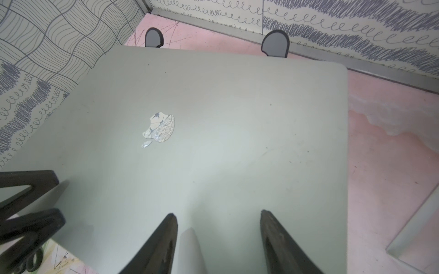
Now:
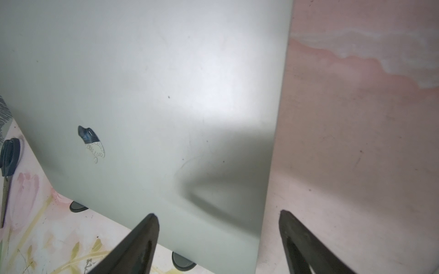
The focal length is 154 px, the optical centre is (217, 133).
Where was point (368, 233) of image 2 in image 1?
[358, 215]
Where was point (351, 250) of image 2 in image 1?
[349, 225]
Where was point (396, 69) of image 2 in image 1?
[375, 122]
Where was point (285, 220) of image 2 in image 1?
on the gripper
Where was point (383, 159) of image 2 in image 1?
[367, 172]
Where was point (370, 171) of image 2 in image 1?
[360, 179]
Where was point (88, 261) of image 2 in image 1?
hidden
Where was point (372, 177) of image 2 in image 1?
[361, 182]
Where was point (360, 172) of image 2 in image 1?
[354, 179]
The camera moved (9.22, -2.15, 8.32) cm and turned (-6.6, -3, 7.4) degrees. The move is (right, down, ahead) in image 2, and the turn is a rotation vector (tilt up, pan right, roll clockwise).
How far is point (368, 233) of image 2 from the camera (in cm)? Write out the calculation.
Match in image 1: (358, 215)
Lens distortion: small, but non-square pixels can throw off triangulation
Depth ≈ 12.4 cm
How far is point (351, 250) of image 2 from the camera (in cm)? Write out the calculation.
Match in image 1: (349, 225)
Lens distortion: small, but non-square pixels can throw off triangulation
Depth ≈ 12.6 cm
